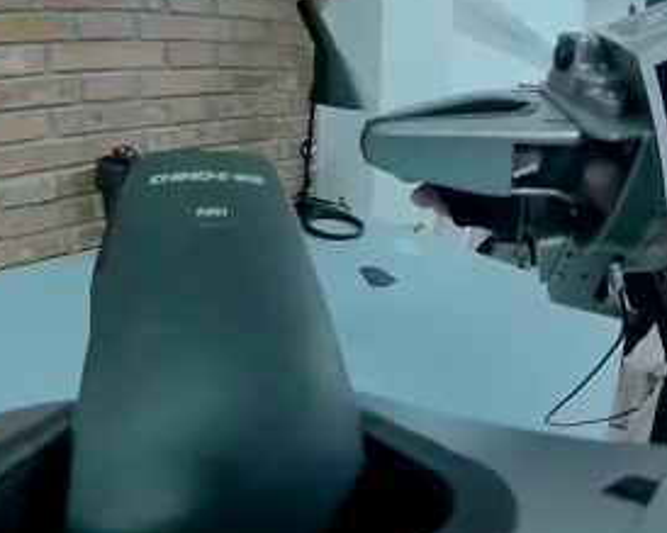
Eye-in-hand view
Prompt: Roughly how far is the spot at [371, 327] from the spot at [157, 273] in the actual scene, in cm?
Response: Straight line: 47.8 cm.

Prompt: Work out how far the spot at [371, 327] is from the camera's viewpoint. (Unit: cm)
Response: About 54.7 cm.

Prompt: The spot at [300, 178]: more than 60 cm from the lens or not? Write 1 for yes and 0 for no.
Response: 1

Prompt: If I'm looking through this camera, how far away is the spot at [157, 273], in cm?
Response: 8.6 cm, roughly.

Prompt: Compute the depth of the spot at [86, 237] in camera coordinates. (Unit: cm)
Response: Its depth is about 60.3 cm.

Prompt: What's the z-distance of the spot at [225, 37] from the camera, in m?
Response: I'd estimate 0.686 m.

